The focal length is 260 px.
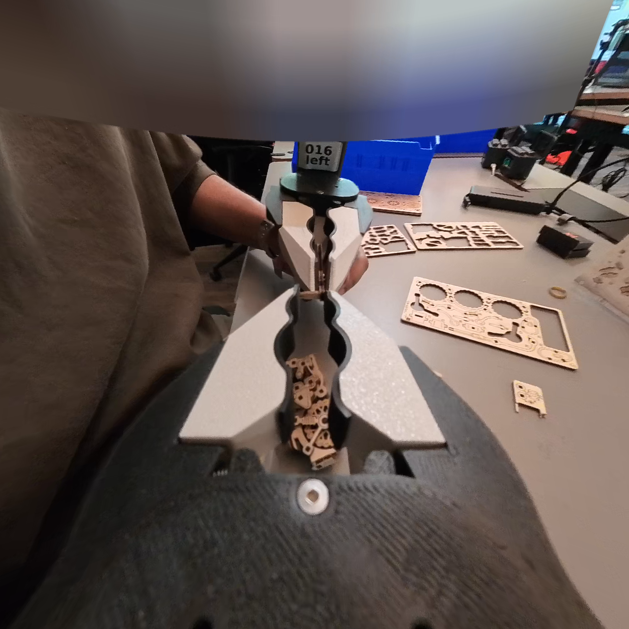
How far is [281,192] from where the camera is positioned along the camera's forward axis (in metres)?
0.232

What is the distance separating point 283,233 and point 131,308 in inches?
4.83

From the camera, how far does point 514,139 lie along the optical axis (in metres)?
0.682

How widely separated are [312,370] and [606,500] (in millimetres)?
216

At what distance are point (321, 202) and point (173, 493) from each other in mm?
226

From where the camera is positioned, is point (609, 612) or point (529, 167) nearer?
point (609, 612)

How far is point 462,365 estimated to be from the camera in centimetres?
25.5

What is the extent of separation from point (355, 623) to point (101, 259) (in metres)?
0.216

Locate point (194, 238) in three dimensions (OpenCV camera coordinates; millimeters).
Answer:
(-175, -111, 385)

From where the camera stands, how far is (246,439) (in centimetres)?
6.5

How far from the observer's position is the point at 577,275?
362 mm

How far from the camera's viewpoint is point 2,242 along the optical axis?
126 millimetres

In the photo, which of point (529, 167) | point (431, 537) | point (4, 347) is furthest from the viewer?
point (529, 167)

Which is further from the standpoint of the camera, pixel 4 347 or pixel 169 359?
pixel 169 359

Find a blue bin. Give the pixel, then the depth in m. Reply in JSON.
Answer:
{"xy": [388, 166], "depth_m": 0.534}

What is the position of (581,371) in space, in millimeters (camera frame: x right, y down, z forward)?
(253, 54, 250)

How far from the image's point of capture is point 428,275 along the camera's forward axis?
36.3 centimetres

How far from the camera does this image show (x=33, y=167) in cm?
15.3
